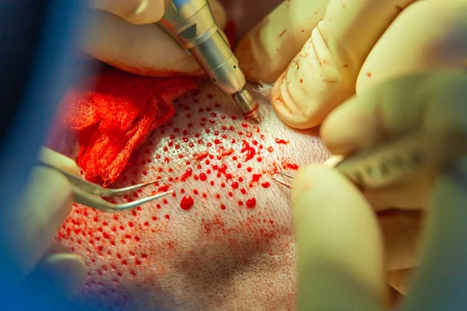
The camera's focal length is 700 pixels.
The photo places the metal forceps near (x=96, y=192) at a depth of 22.9 cm.
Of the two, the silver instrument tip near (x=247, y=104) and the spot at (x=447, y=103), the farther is the silver instrument tip near (x=247, y=104).
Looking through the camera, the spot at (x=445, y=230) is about 18.7 cm away.
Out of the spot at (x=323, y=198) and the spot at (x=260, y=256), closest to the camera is the spot at (x=323, y=198).
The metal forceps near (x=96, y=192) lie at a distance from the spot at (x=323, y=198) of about 7.7 cm.
